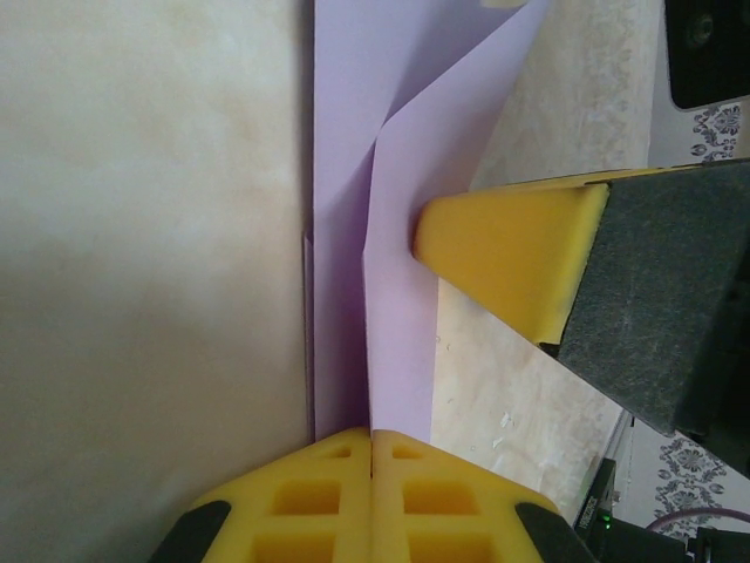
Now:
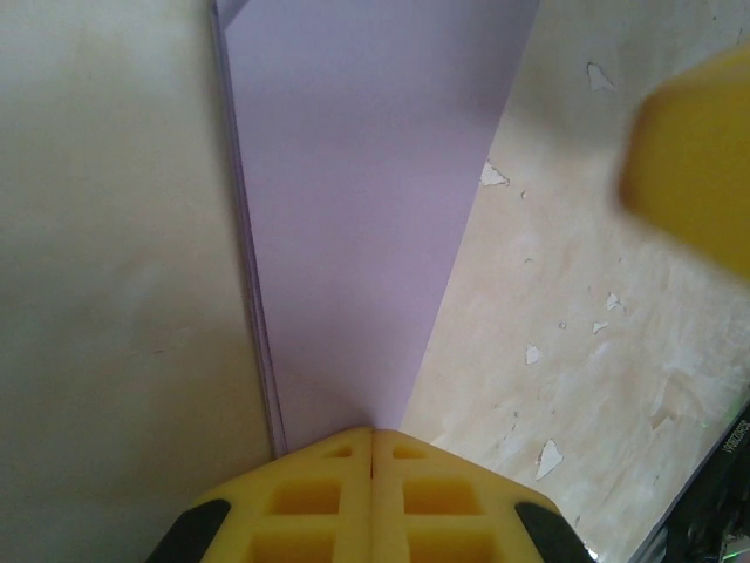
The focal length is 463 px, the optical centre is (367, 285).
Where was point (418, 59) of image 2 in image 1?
[385, 257]
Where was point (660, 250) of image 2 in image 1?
[535, 370]
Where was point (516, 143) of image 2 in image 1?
[444, 308]
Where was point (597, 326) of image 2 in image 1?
[495, 443]
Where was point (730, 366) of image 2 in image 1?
[581, 452]
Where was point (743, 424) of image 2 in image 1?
[592, 499]
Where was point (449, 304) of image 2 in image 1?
hidden
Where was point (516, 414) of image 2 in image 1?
hidden
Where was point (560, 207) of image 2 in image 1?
[472, 351]
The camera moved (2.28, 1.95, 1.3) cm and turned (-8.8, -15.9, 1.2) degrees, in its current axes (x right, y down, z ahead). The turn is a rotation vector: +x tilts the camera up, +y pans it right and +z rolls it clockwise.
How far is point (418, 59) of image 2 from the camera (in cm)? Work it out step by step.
Match in image 1: (385, 257)
Lens distortion: small
Corrected for the turn = (385, 257) rotated by (8.8, 15.9, -1.2) degrees = (519, 179)
Parallax in y = 179 - 59 = 120 px
Pixels from centre = 179 - 285 = -106 px
Depth = (focal length * move down - pixels from centre * move ahead) / parallax = (463 * 1.95 - (-106) * 1.3) / 120 = (902.85 - (-137.8)) / 120 = 1040.65 / 120 = 8.7 cm
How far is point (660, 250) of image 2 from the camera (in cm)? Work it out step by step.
Match in image 1: (535, 370)
Lens distortion: small
Corrected for the turn = (535, 370) rotated by (8.8, 15.9, -1.2) degrees = (698, 300)
Parallax in y = 300 - 250 = 50 px
Pixels from centre = 300 - 285 = 15 px
Depth = (focal length * move down - pixels from centre * move ahead) / parallax = (463 * 1.95 - 15 * 1.3) / 50 = (902.85 - 19.5) / 50 = 883.35 / 50 = 17.7 cm
